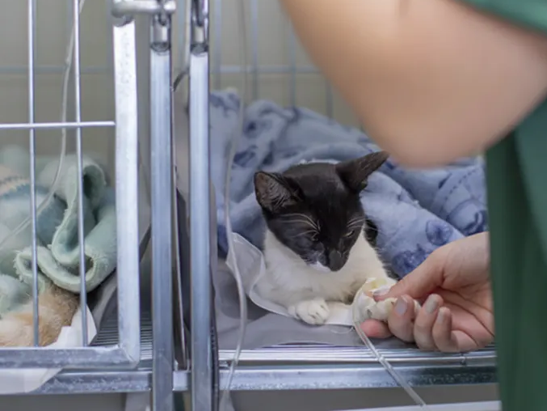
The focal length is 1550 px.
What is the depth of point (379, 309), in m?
1.001
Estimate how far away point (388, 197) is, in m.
1.302
